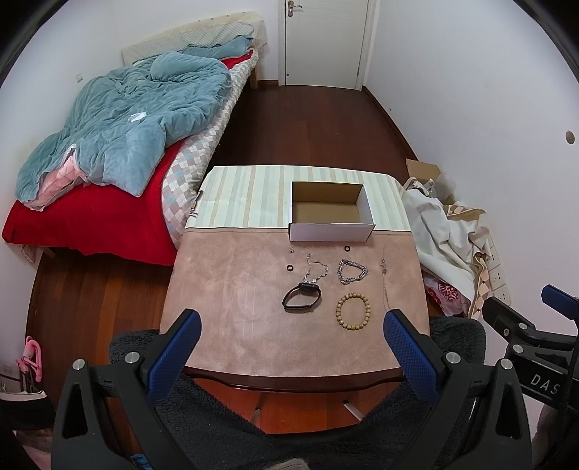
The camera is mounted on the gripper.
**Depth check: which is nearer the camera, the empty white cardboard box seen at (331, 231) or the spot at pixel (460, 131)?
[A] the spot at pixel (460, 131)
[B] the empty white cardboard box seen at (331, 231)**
B

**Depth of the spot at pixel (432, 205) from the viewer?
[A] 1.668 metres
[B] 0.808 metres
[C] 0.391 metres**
B

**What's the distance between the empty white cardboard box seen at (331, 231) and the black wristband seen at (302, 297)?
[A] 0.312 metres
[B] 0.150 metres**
B

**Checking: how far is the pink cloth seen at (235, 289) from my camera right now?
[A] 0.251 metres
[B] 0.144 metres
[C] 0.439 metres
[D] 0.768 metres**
C

